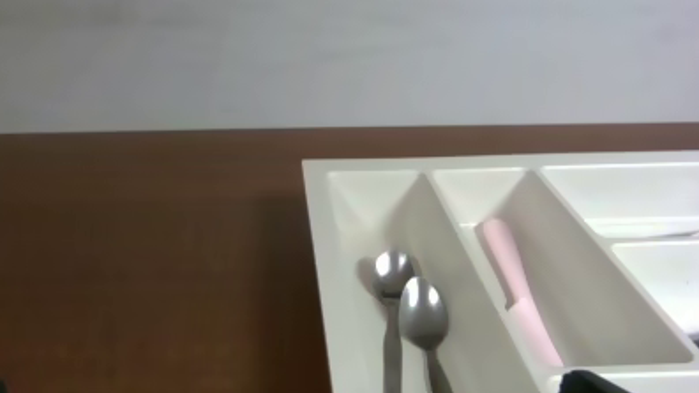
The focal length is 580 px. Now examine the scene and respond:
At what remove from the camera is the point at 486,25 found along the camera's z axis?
59.4cm

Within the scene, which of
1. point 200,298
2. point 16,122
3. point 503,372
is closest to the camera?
point 503,372

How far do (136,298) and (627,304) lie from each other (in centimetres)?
29.4

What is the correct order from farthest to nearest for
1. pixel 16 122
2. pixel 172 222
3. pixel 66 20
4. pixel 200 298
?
pixel 16 122, pixel 66 20, pixel 172 222, pixel 200 298

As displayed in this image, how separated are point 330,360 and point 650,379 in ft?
0.482

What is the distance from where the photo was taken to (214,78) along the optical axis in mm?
582

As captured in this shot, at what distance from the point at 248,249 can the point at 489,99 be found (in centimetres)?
33.9

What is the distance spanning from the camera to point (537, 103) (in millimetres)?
642

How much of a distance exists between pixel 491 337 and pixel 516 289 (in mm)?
97

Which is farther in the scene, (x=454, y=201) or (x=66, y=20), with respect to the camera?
(x=66, y=20)

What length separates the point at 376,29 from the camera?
1.907 ft

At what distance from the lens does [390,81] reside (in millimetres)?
609

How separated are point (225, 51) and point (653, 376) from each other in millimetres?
457

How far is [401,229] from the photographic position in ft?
1.446

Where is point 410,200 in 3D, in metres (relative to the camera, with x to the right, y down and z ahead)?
(0.044, 0.003, 0.438)

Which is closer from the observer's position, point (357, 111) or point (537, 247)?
point (537, 247)

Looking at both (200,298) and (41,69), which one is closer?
(200,298)

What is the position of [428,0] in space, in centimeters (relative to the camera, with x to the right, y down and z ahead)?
(7.5, -19.2, 57.5)

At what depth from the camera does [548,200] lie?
1.372 feet

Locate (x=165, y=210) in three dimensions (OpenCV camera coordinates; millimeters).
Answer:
(-154, 12, 464)

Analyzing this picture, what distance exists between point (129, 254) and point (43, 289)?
0.210 ft

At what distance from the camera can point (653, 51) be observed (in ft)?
2.069

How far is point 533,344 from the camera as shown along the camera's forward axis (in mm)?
349
